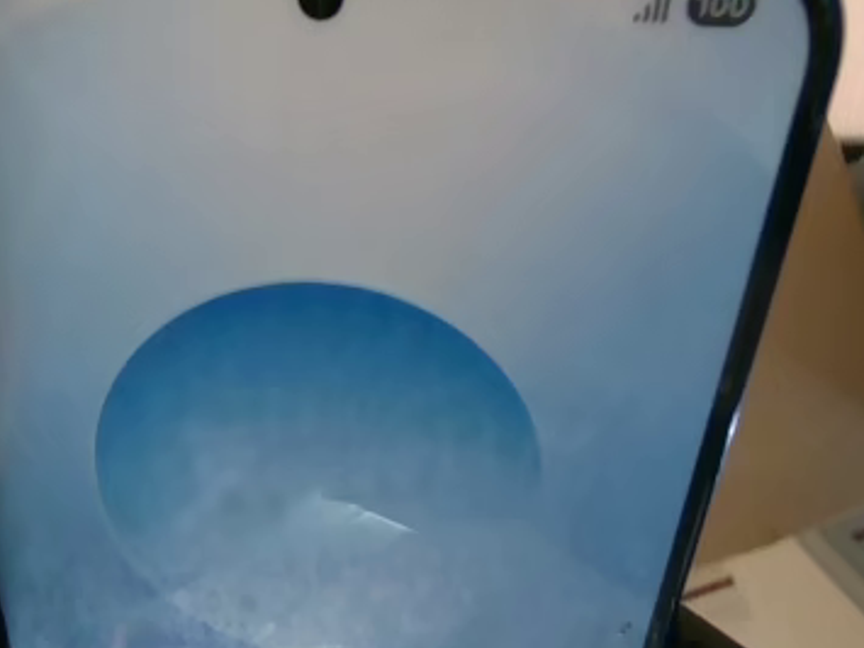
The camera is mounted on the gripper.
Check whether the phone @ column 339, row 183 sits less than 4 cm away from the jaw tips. No
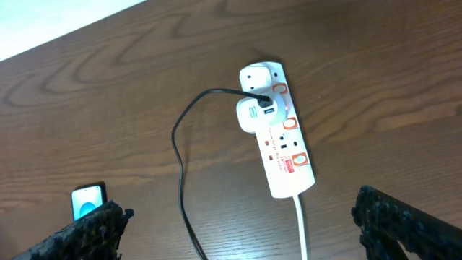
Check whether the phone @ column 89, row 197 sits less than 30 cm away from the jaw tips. No
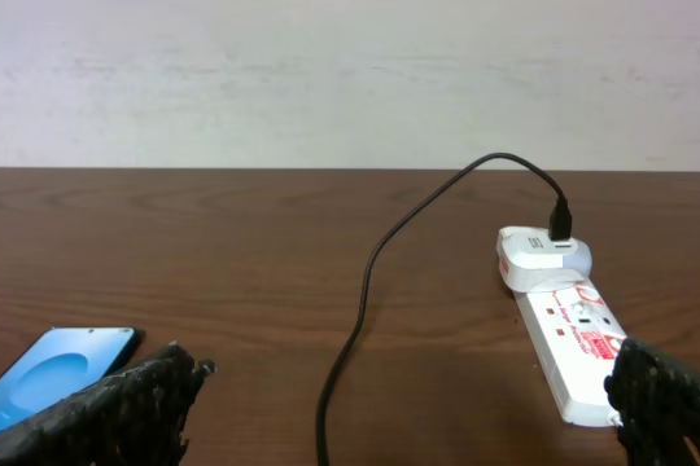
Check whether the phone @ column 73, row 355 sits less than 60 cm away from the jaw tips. Yes
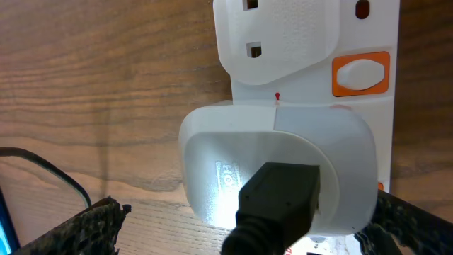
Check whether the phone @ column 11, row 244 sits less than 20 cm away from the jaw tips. No
